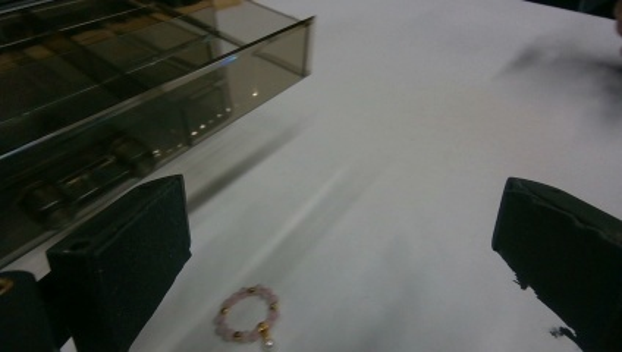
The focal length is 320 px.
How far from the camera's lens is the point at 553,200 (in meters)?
0.067

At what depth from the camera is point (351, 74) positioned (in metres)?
0.309

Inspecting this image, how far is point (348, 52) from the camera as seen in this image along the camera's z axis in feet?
1.122

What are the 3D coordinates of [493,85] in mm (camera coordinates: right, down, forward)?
(176, -87, 305)

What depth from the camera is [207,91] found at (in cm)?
11.7

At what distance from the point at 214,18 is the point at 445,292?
0.196 m

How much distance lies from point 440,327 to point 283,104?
19.6 cm

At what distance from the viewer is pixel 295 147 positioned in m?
0.231

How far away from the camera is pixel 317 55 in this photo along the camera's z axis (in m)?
0.334

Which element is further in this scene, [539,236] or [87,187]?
[87,187]

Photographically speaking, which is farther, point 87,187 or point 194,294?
point 194,294

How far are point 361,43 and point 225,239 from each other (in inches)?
11.04

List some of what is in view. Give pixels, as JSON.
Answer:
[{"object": "small pink bead ring", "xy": [248, 314]}]

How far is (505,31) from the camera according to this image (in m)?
0.396

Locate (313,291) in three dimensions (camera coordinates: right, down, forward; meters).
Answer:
(0.001, 0.057, 0.158)

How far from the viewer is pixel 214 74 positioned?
4.57 inches

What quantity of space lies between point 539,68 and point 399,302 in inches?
12.55
